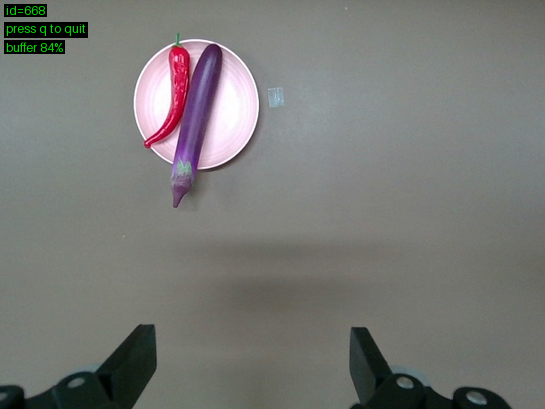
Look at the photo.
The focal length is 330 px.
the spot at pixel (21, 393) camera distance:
99 millimetres.
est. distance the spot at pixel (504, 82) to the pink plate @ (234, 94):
425 millimetres.
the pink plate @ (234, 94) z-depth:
527 millimetres.
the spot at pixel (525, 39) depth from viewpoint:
504 millimetres.
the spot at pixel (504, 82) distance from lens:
512 millimetres.
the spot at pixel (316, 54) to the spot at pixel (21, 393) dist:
537 millimetres.
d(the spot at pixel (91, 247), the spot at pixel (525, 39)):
785 millimetres.
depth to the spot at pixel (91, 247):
579 millimetres.
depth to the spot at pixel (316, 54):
522 millimetres.
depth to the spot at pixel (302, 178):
546 millimetres.
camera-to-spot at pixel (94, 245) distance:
579 millimetres.
